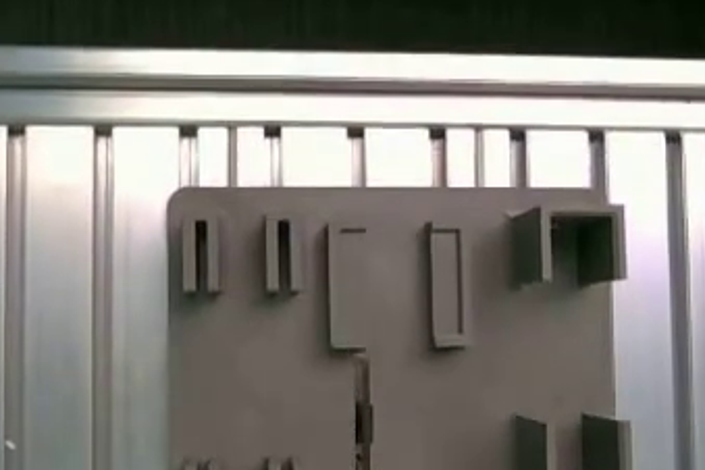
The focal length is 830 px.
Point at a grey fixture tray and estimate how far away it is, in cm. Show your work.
Pixel: (471, 296)
Edge pixels: (171, 434), (626, 430)
Apparent size = sqrt((626 - 171)**2 + (434 - 430)**2) = 455 px
Real size ~ 19.9 cm
Depth = focal length * real size / apparent size = 830 * 19.9 / 455 = 36.3 cm
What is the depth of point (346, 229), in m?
0.37
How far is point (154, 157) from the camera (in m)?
0.38
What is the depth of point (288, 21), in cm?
119.0
